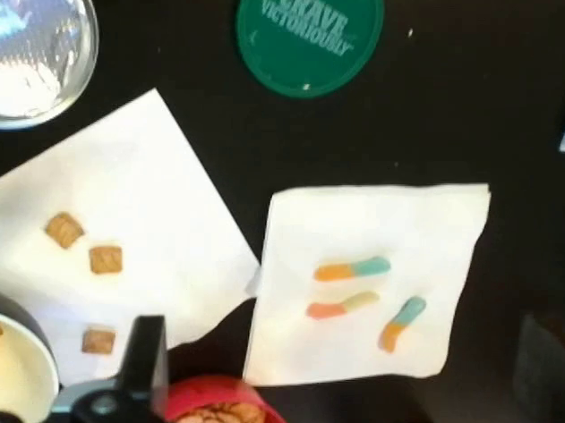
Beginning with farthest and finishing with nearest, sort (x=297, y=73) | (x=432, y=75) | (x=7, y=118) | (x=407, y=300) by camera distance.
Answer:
(x=407, y=300), (x=432, y=75), (x=297, y=73), (x=7, y=118)

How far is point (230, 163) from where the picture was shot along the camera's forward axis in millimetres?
413

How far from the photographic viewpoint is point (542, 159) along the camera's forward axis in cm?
48.7

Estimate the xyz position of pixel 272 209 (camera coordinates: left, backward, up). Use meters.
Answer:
(0.007, -0.435, 0.001)

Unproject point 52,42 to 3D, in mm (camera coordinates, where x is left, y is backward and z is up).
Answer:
(101, -286, 74)

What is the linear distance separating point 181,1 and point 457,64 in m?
0.181

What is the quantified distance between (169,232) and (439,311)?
22.9cm

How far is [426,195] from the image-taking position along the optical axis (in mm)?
469

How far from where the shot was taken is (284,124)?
1.356ft

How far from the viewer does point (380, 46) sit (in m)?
0.411

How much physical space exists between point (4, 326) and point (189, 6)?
0.221 meters

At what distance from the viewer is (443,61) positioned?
16.90 inches

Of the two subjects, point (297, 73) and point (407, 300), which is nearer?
point (297, 73)

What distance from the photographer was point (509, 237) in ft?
1.674

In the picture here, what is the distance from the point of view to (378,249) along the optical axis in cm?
47.7

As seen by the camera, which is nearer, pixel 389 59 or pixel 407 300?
pixel 389 59

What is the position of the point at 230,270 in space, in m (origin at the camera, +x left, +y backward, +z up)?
(0.036, -0.446, -0.041)

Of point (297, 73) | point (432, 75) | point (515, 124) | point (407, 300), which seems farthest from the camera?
point (407, 300)

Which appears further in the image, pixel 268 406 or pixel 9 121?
pixel 268 406

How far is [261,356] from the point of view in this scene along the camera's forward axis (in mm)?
487

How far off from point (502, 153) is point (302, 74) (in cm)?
16.4

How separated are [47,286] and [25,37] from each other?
0.606ft

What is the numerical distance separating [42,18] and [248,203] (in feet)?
0.613
